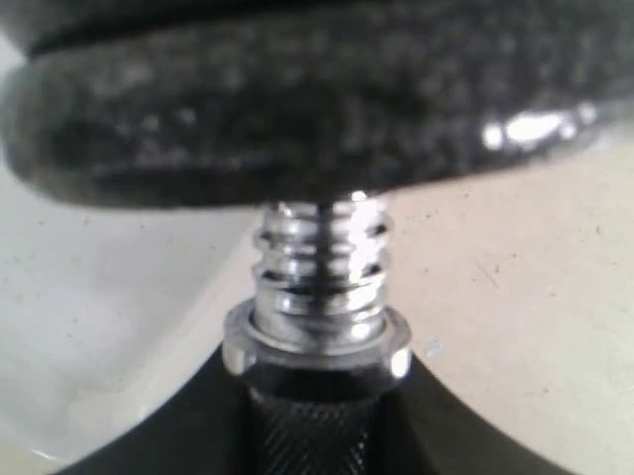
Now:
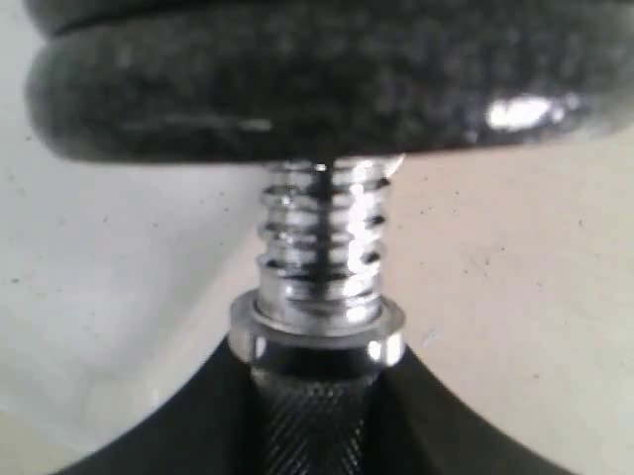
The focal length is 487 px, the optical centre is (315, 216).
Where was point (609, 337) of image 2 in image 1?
[623, 350]
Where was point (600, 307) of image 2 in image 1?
[615, 318]
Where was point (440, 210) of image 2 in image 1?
[448, 214]
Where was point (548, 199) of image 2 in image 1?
[565, 204]
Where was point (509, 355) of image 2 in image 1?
[517, 368]
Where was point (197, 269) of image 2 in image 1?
[187, 274]
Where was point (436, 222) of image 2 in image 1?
[444, 227]
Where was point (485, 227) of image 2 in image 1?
[497, 233]
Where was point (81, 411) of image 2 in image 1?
[64, 420]
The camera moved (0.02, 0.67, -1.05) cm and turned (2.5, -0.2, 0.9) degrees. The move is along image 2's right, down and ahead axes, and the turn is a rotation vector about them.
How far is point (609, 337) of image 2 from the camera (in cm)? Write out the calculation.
Match in image 1: (623, 350)
Lens distortion: small
Without the rotation = (623, 350) rotated by (-2.5, 0.2, -0.9) degrees = (632, 369)
Shift in y = 369 - 337 = 32 px
Pixels from centre = 369 - 216 = 153 px
Depth = (focal length · move down - pixels from centre · move ahead) / shift = (487 · 0.67 - 153 · (-1.05)) / 32 = (326.29 - (-160.65)) / 32 = 486.94 / 32 = 15.2 cm
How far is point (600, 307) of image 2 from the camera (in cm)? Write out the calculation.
Match in image 1: (615, 318)
Lens distortion: small
Without the rotation = (615, 318) rotated by (-2.5, 0.2, -0.9) degrees = (622, 336)
Shift in y = 336 - 307 = 29 px
Pixels from centre = 336 - 216 = 120 px
Depth = (focal length · move down - pixels from centre · move ahead) / shift = (487 · 0.67 - 120 · (-1.05)) / 29 = (326.29 - (-126)) / 29 = 452.29 / 29 = 15.6 cm
